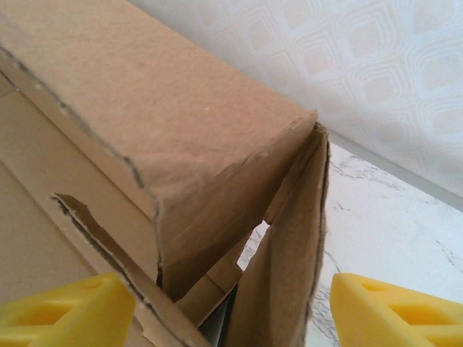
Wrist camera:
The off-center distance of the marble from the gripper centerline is 13.2 cm to the right.
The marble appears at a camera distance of 23.4 cm.
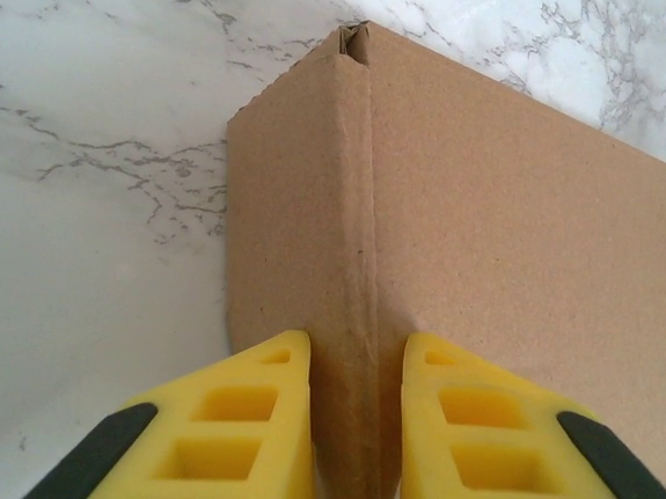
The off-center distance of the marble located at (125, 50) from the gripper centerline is 5.6 cm to the left.
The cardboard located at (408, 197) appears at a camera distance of 9.4 cm.
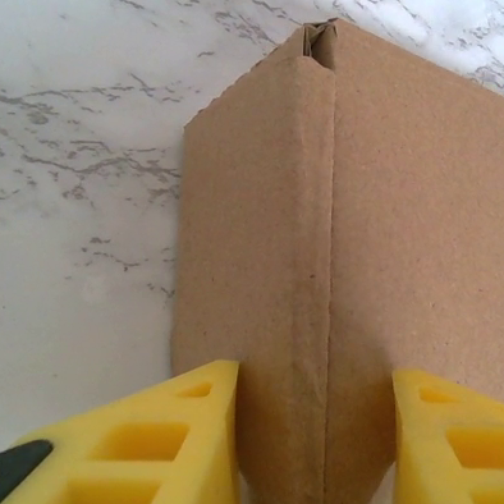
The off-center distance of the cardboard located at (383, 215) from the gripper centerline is 1.2 cm to the right.
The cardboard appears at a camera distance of 9.5 cm.
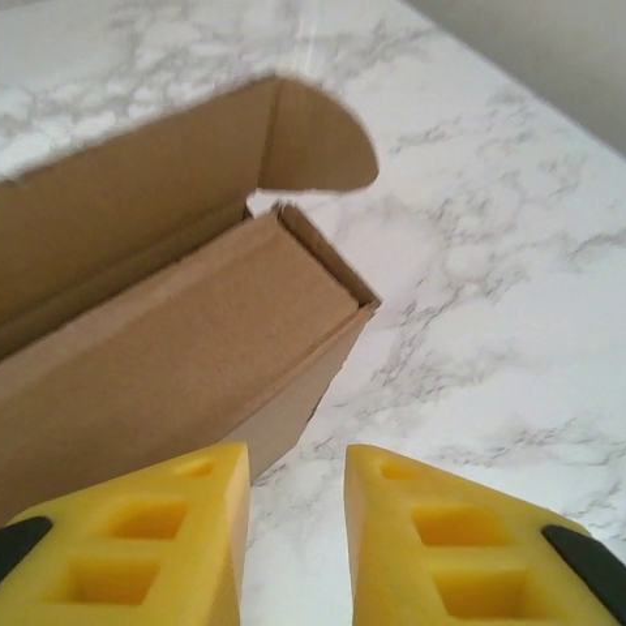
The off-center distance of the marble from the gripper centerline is 15.9 cm to the right.
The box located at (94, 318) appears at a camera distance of 14.3 cm.
